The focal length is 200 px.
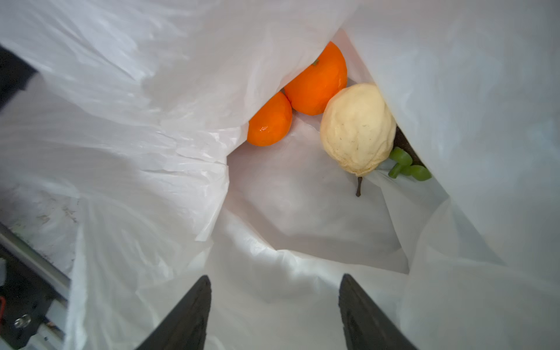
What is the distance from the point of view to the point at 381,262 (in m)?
0.20

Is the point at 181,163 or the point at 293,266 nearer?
the point at 181,163

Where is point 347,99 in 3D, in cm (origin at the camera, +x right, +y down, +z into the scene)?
(6.2, -6.0, 17.0)

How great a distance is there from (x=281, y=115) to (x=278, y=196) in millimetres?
85

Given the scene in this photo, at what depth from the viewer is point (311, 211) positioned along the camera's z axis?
21.9 cm

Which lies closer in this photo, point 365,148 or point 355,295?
point 355,295

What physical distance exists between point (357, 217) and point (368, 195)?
25 mm

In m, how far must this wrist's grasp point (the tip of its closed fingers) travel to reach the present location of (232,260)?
0.14

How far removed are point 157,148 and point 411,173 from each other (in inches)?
8.65

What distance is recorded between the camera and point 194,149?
14.0 centimetres

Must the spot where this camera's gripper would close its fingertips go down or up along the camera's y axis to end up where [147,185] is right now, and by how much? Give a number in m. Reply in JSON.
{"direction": "up", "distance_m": 0.042}

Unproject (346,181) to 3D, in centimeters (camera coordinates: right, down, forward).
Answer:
(7.9, 0.9, 21.9)

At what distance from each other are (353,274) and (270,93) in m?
0.16

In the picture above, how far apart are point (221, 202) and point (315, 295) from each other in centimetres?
13.2

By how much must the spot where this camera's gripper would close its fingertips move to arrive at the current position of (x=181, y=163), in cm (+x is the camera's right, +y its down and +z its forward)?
(-6.9, -5.7, 5.1)

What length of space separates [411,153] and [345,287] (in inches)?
5.81

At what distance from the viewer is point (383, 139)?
16.5cm

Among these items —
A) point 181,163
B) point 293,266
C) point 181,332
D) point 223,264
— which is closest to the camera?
point 181,332

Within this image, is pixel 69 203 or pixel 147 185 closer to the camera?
pixel 147 185

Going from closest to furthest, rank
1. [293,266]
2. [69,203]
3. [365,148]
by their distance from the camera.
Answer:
[365,148] < [293,266] < [69,203]

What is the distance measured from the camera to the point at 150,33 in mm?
70

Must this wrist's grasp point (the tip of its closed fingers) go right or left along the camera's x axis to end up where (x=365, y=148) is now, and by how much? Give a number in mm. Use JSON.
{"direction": "right", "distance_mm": 78}

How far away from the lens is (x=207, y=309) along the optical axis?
0.289 ft

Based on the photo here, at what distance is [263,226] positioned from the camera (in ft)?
0.74

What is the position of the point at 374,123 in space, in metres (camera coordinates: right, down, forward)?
(0.080, -0.038, 0.159)

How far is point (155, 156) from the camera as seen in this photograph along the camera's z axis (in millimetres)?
139

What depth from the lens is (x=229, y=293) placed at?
0.713ft
